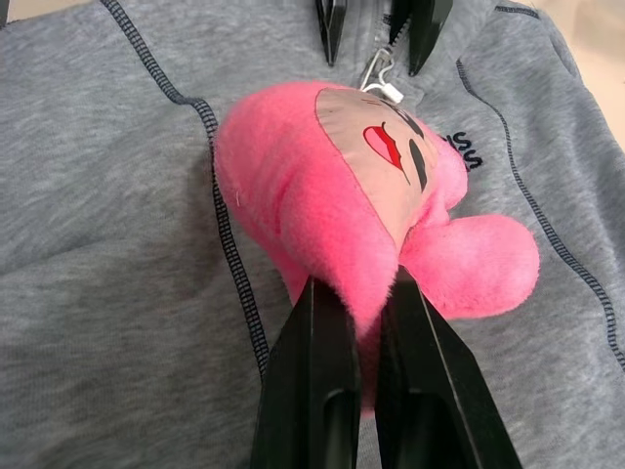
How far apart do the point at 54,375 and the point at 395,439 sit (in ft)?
0.300

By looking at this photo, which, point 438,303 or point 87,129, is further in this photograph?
point 87,129

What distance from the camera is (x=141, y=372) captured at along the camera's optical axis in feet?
0.369

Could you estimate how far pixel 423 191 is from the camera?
9.8 cm

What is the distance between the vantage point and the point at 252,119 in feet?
0.325

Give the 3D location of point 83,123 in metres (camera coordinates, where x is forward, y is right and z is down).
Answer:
(0.146, -0.086, -0.042)

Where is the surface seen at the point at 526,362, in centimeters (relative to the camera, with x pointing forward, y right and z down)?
(14.0, 8.0, 4.7)

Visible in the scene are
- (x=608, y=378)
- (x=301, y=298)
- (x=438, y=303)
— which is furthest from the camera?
(x=608, y=378)

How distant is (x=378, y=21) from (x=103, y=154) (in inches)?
5.94

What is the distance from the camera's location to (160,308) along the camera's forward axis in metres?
0.121

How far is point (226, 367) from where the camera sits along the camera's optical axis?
0.121 m

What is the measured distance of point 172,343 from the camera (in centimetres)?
11.8

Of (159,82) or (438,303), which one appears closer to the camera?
(438,303)

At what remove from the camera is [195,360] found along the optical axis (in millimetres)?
119

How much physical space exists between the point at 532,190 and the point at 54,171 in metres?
0.203

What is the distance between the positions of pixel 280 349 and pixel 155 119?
0.399 ft

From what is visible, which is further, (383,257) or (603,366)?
(603,366)

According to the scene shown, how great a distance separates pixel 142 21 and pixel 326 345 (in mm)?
173

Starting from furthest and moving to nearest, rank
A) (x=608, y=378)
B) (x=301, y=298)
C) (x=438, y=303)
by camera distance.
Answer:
1. (x=608, y=378)
2. (x=438, y=303)
3. (x=301, y=298)

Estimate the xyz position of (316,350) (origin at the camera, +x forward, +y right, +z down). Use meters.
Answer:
(0.060, 0.001, 0.018)

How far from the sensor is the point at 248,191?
0.094m

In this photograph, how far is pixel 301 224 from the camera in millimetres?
71

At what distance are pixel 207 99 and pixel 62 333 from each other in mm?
102
